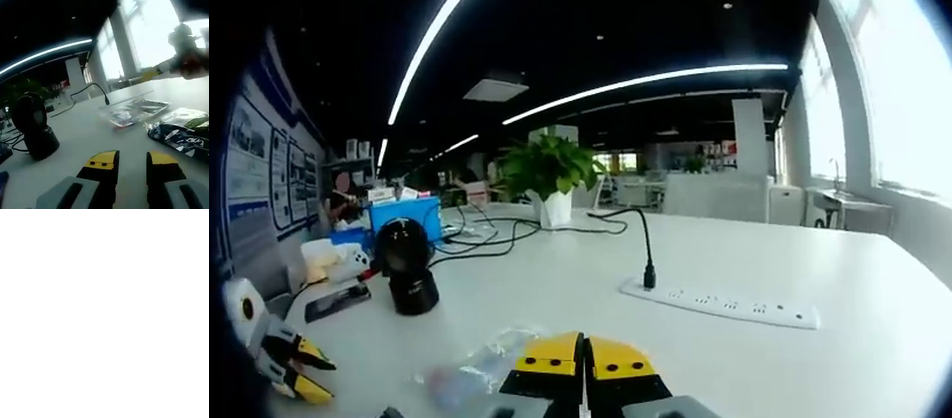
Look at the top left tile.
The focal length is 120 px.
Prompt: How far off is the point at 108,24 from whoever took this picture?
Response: Approximately 2727 millimeters

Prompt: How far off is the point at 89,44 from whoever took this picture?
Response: Approximately 4336 millimeters

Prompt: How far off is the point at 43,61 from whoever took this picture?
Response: Approximately 4046 millimeters

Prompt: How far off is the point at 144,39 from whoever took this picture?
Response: Approximately 1718 millimeters

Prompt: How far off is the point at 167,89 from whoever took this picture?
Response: Approximately 499 millimeters

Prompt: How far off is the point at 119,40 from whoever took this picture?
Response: Approximately 2462 millimeters

